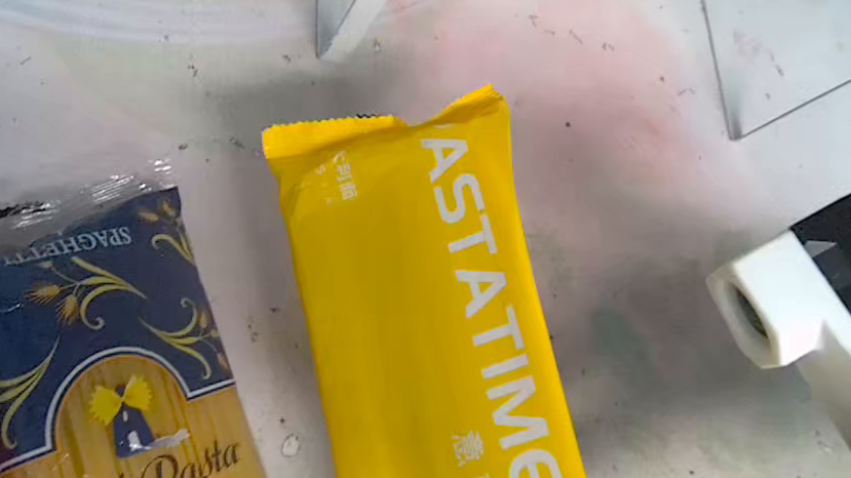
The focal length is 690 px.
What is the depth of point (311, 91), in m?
0.321
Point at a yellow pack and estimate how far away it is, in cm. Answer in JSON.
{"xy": [461, 476], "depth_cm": 20.5}
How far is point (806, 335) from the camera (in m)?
0.183
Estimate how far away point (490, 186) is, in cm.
22.4
